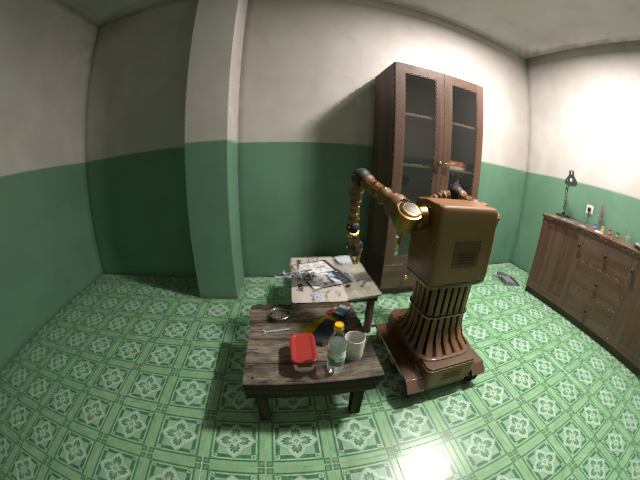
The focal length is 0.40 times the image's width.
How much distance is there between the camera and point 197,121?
1.402 meters

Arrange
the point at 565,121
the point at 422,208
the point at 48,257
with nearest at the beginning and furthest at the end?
1. the point at 422,208
2. the point at 48,257
3. the point at 565,121

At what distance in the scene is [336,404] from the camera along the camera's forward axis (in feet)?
3.254

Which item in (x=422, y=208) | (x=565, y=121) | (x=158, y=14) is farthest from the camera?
(x=565, y=121)

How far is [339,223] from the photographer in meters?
2.143

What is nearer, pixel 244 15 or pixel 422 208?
pixel 422 208

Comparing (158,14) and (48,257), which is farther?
(158,14)

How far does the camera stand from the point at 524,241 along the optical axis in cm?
235.1

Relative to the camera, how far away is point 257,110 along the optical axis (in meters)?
1.762

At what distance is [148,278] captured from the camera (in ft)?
6.581

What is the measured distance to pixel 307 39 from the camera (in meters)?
1.611

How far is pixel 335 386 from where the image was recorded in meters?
0.820

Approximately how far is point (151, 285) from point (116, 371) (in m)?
1.061

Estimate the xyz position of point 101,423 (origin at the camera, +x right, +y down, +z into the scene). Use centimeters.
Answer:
(-99.5, 83.6, 63.0)

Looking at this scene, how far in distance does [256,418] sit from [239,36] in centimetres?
235.3

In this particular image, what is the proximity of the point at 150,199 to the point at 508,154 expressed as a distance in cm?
358.3

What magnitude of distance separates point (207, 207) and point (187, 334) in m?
0.844

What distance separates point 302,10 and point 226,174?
61.10 inches

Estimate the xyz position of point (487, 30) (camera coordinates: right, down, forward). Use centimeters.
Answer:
(170.1, -212.7, 155.3)

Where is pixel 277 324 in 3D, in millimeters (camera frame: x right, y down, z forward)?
(-197, 391, 1125)

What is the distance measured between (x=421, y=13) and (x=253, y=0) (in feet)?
5.015

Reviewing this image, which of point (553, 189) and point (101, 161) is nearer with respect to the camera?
point (101, 161)

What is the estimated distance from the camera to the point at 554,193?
186.3cm
